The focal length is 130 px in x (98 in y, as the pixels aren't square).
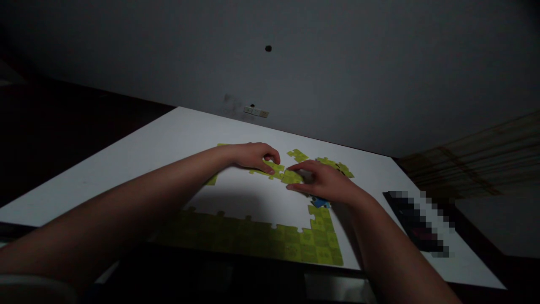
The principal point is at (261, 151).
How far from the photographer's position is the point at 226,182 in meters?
0.292

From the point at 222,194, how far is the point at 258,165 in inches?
4.26

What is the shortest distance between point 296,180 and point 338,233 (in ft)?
0.503

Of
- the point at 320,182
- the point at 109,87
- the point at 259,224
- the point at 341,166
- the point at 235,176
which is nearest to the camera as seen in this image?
the point at 259,224

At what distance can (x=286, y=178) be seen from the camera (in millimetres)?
333

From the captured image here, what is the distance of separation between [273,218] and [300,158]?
0.755 feet

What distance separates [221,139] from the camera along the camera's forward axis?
0.385m

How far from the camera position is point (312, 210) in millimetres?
285

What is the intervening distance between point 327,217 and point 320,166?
14.5cm

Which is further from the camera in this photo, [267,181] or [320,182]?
[267,181]

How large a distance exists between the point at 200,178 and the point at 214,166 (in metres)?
0.036

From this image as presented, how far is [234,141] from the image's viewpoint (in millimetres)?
387

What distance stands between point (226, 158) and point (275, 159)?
15.4 centimetres

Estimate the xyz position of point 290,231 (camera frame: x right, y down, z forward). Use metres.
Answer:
(0.054, 0.200, 0.245)

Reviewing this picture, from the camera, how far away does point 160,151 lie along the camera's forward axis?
30.8 centimetres

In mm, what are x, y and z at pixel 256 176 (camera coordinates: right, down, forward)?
(-12, 85, 320)

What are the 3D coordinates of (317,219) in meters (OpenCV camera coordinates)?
(0.118, 0.193, 0.273)

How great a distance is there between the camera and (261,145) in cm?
29.9

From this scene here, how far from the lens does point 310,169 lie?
302 millimetres

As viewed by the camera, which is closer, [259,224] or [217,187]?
[259,224]

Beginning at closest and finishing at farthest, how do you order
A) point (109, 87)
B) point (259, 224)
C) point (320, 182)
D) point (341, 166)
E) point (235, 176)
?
point (259, 224), point (320, 182), point (235, 176), point (341, 166), point (109, 87)

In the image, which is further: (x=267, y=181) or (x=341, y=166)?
(x=341, y=166)

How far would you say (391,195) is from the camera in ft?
1.206
